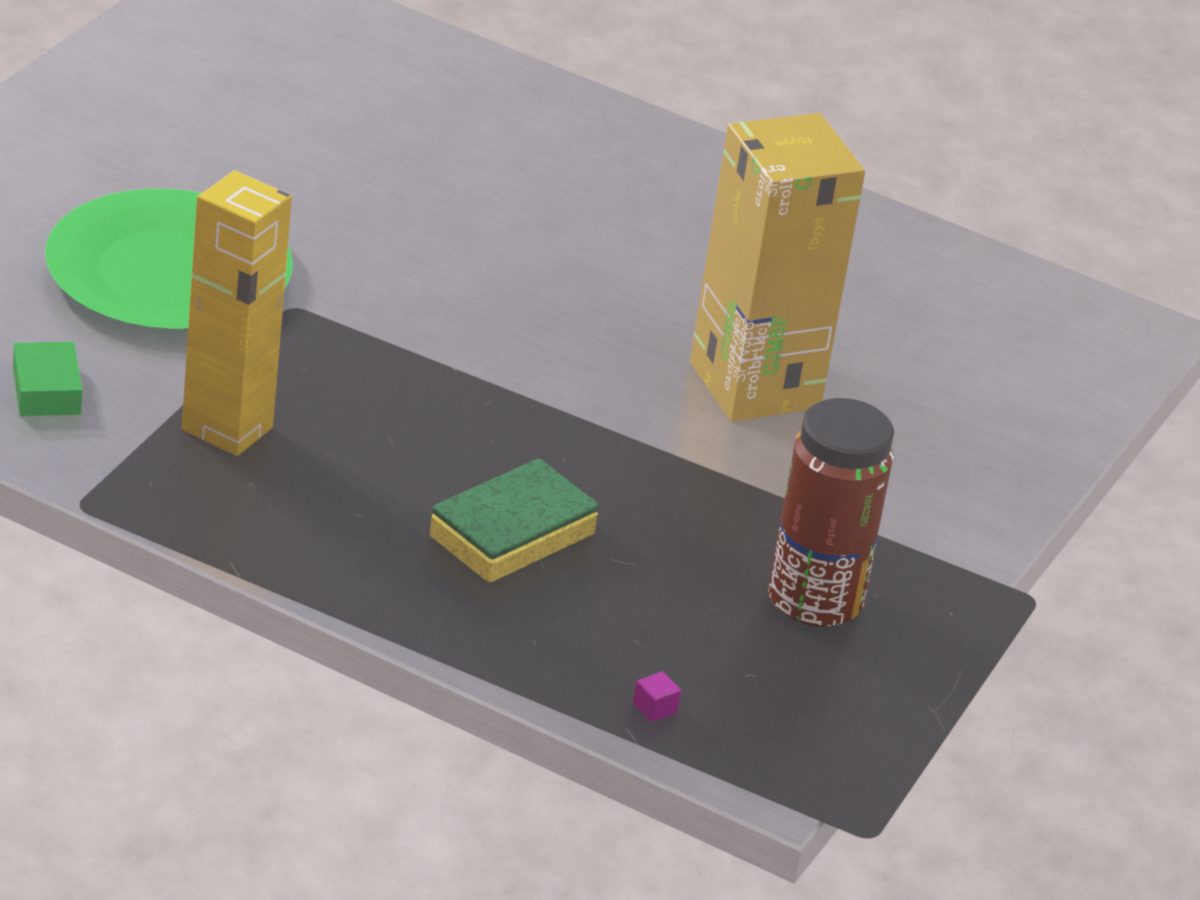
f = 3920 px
The distance between the lens and the sponge at (513, 520) is 2.4m.
The point at (47, 432) appears at a camera distance of 2.5m.
Measured from the camera, the box at (776, 265) is 2.5m away.
Relative to the camera, the jar at (832, 512) sits at a depth of 2.4m.
The range from the camera to the block at (47, 378) is 2.5m.
The estimated depth of the point at (716, 267) from the camera is 2.6m.
In this image, the depth of the point at (315, 529) is roughly 2.5m.
Seen from the camera, the point at (649, 81) lies at a depth of 4.6m.
